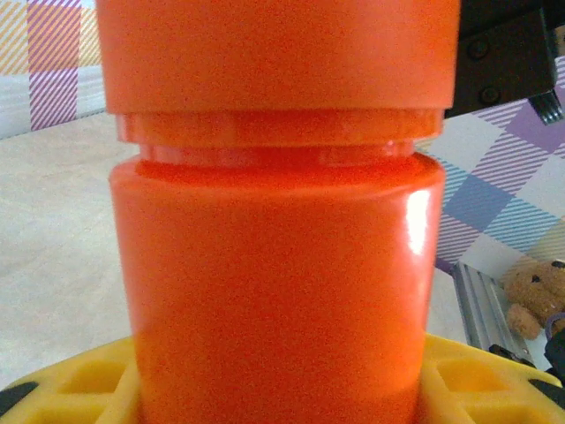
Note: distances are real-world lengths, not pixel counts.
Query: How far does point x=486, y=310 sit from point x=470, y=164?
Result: ~25.6 centimeters
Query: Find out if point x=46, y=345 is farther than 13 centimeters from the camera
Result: yes
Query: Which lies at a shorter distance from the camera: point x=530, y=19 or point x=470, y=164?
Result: point x=530, y=19
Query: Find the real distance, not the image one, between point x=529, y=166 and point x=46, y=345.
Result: ~72.3 centimeters
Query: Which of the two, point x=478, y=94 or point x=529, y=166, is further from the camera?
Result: point x=529, y=166
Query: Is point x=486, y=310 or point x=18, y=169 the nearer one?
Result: point x=18, y=169
